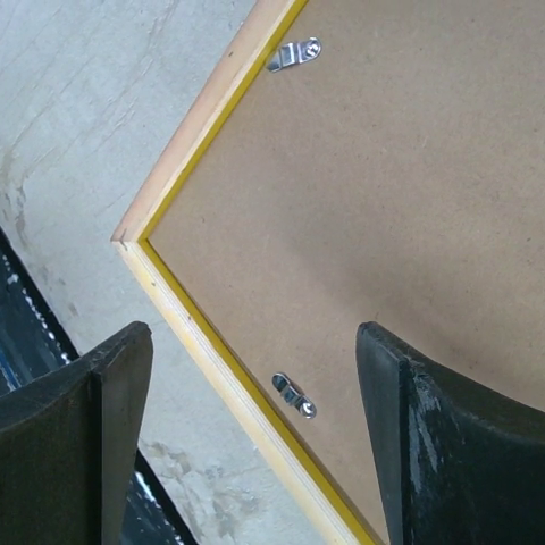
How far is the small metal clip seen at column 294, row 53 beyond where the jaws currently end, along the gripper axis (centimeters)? 10 cm.
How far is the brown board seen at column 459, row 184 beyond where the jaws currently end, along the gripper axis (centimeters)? 5 cm.
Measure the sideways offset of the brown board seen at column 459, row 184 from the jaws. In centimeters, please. Right: 7 cm.
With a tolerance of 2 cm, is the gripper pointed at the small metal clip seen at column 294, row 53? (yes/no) No.
